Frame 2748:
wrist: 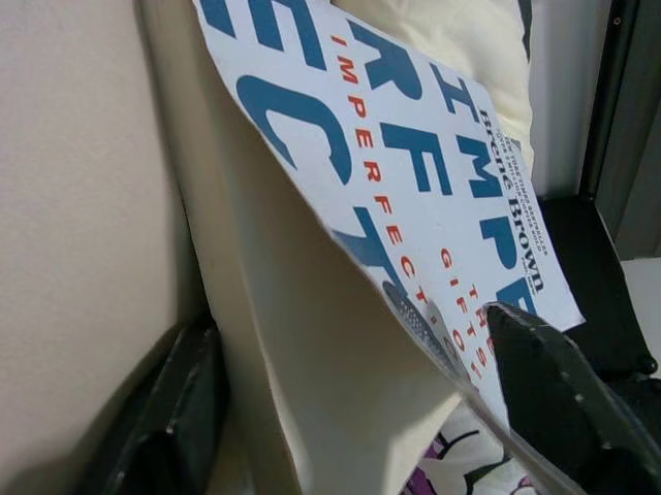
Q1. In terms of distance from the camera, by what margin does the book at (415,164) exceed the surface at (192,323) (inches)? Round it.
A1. Approximately 2 in

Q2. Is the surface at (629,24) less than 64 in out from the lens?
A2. Yes

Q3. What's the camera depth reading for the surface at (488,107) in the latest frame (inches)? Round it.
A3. Approximately 9 in

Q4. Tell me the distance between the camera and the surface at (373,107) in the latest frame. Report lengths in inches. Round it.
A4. Approximately 5 in

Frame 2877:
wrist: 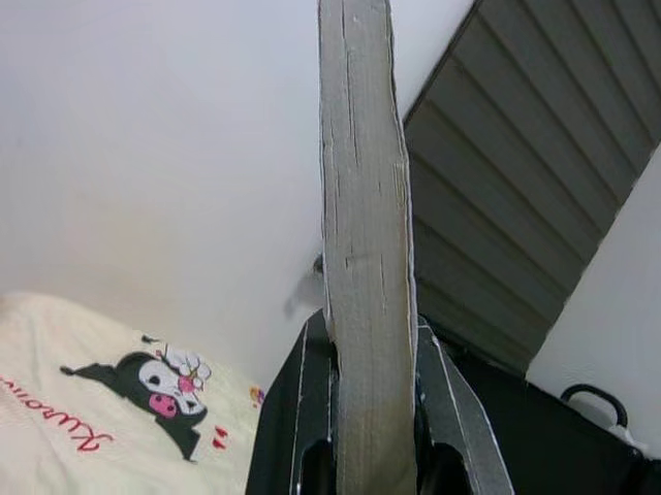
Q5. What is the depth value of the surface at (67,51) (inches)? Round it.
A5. Approximately 31 in

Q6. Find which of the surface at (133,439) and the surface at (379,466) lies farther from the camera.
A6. The surface at (133,439)

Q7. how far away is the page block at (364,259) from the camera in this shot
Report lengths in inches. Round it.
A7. Approximately 3 in

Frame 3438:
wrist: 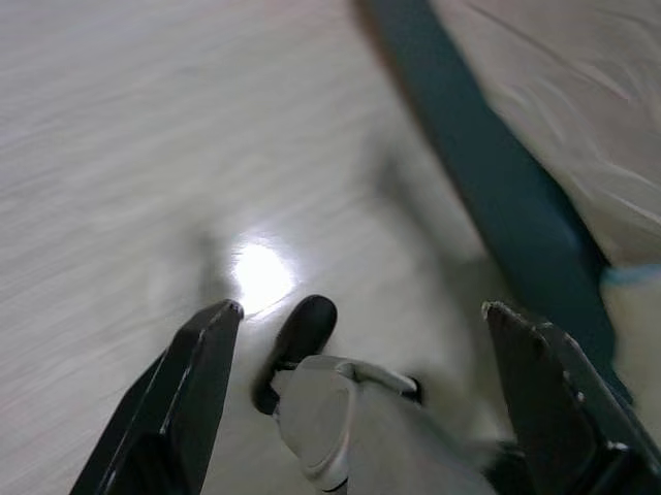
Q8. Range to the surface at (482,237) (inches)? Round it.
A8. Approximately 27 in

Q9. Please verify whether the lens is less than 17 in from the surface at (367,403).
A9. Yes

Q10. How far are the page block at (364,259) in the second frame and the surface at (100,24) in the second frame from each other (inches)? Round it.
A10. Approximately 37 in

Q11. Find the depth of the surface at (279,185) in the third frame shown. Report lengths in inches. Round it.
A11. Approximately 25 in

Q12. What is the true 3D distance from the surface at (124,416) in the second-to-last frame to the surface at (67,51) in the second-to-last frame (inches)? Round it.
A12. Approximately 26 in

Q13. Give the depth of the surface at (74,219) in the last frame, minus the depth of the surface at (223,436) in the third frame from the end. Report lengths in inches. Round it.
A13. 19 in

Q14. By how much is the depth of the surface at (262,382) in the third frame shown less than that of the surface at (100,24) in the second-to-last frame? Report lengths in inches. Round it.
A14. 8 in

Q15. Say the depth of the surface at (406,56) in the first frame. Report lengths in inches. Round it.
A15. Approximately 6 in

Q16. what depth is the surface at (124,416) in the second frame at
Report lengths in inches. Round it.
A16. Approximately 23 in

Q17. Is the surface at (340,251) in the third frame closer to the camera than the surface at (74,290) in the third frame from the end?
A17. No

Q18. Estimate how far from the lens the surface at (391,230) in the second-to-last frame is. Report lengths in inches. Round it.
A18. Approximately 3 in

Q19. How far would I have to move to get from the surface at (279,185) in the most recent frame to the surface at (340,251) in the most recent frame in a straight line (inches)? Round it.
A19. Approximately 5 in

